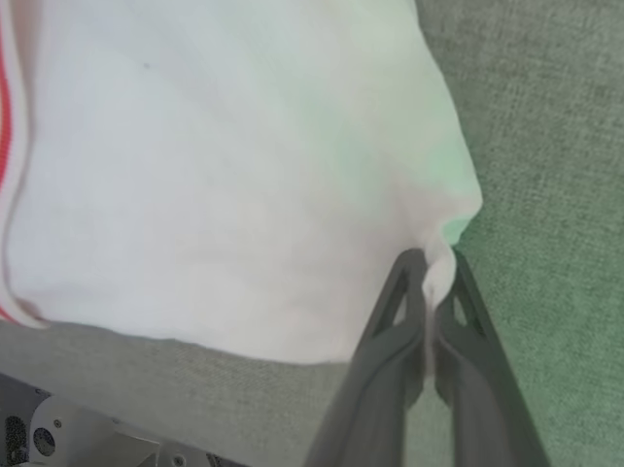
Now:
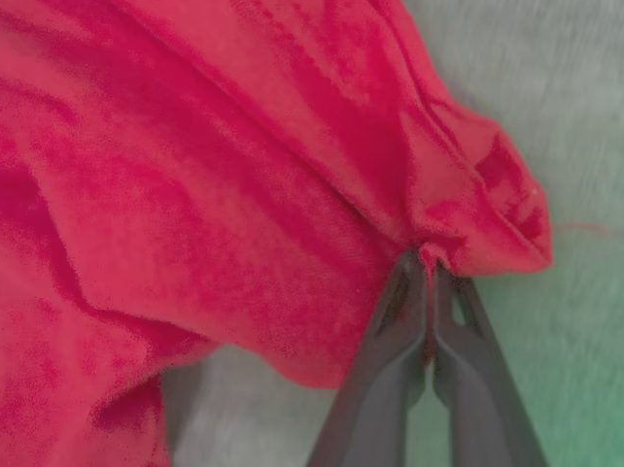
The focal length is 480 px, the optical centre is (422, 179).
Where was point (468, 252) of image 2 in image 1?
moved
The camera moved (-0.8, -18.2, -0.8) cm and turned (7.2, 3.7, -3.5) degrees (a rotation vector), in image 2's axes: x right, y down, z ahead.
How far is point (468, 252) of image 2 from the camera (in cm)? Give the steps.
Same point in image 1: it moved, so can't triangulate
Depth by eye ≈ 8.9 cm
